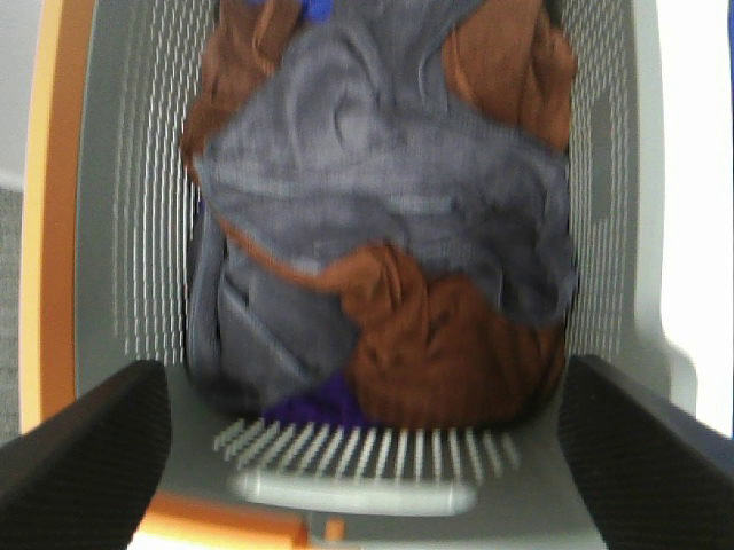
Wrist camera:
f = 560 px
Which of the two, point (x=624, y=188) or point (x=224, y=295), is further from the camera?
point (x=224, y=295)
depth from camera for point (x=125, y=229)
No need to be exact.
30 cm
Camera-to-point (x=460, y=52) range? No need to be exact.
35 cm
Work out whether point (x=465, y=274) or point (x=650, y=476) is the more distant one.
point (x=465, y=274)
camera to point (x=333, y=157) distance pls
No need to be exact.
35 cm
